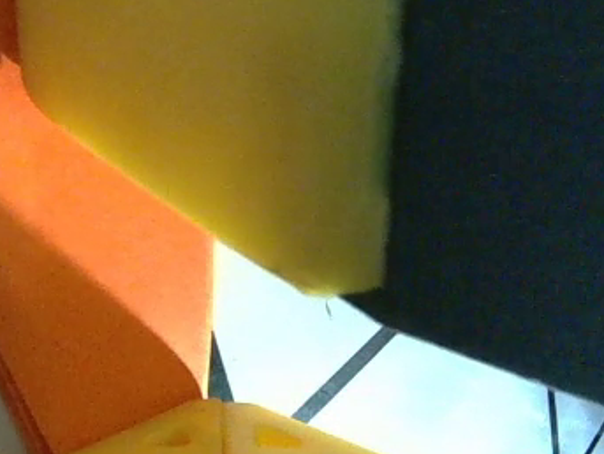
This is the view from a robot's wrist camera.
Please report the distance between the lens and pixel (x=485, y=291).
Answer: 47 millimeters
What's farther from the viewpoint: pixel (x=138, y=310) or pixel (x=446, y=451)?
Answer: Pixel (x=446, y=451)
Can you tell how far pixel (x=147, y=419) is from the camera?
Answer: 86 millimeters
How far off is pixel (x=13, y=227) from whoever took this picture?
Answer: 68 millimeters
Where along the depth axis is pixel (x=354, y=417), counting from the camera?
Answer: 126 millimeters
